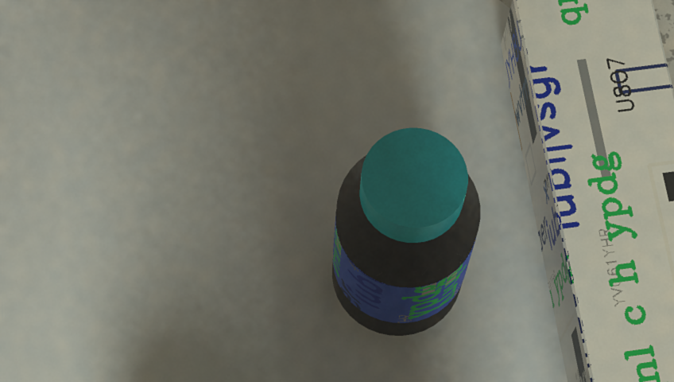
> How far is the bottle seen at (404,232) away from the spot at (439,110), in m? Format: JSON
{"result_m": 0.111}
> depth of the bottle seen at (404,232)
(in m) Format: JSON
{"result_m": 0.493}
> From the camera, how far is the spot at (637,13), in m? Format: JSON
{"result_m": 0.569}
> Estimate the camera's range to the spot at (349,270). (in m) Format: JSON
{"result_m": 0.531}
> Can you tell how far the spot at (419,239) is from the camera, in m? Format: JSON
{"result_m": 0.498}
> What depth does the camera see the spot at (540,329) at, in m? Format: JSON
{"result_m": 0.570}
